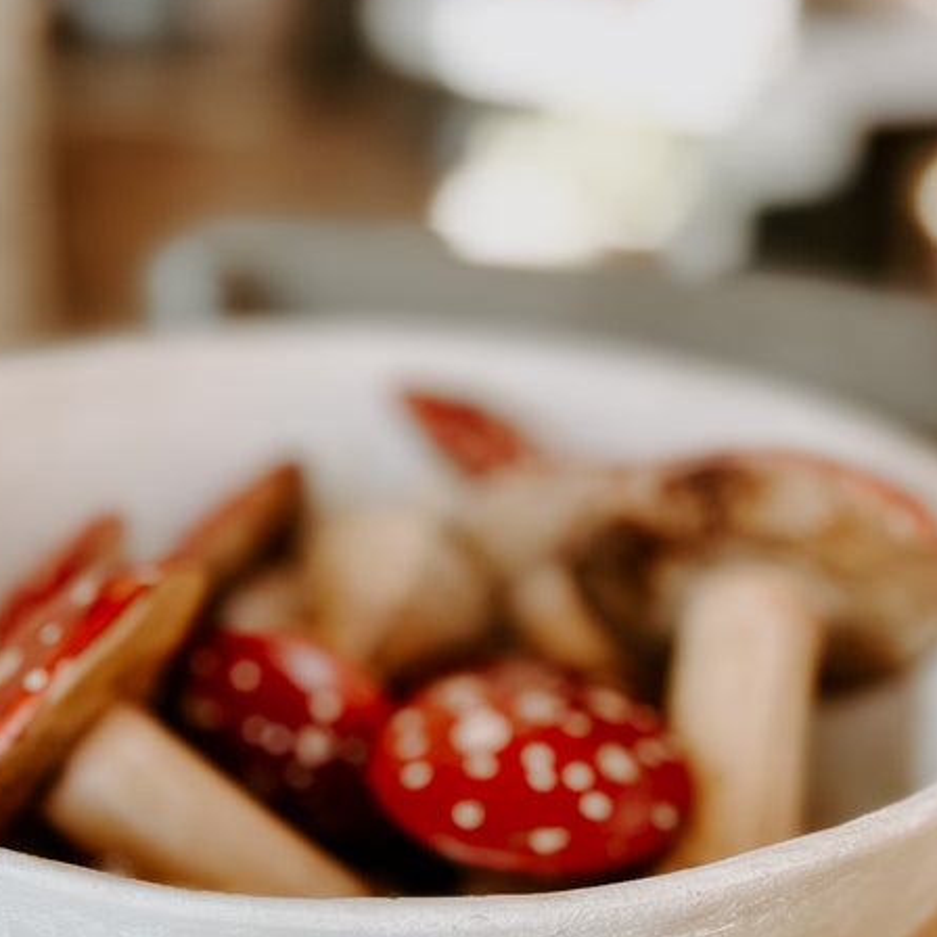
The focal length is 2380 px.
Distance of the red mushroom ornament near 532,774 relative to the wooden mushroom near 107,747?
Straight line: 7.4 centimeters.
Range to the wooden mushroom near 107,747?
About 41.9 centimeters.
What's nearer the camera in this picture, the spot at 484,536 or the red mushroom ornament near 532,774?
The red mushroom ornament near 532,774, by the look of it.
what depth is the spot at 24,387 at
The depth is 55.7 centimeters.
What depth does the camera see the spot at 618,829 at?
I'd estimate 41.1 centimeters.
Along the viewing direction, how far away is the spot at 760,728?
Depth: 44.8 centimeters.
